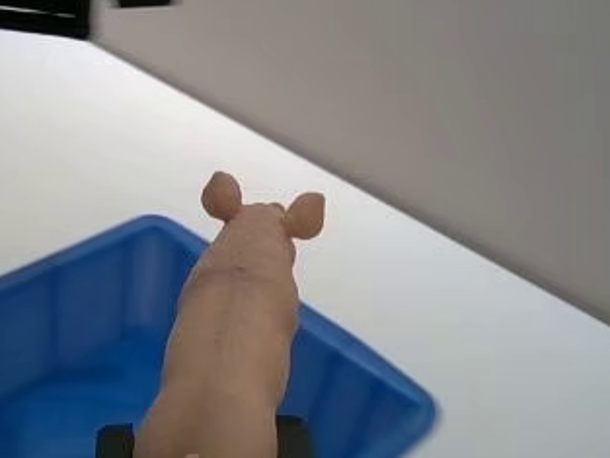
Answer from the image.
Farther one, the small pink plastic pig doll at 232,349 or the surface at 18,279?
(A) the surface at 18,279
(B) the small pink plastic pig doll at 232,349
(A)
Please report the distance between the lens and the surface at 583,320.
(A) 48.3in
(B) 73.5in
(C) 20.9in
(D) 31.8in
(C)
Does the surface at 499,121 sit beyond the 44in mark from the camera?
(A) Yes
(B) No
(B)
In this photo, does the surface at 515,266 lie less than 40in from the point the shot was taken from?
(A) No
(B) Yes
(B)
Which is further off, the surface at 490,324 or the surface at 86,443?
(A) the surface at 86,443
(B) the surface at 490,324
(B)
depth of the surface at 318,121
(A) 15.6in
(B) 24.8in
(B)
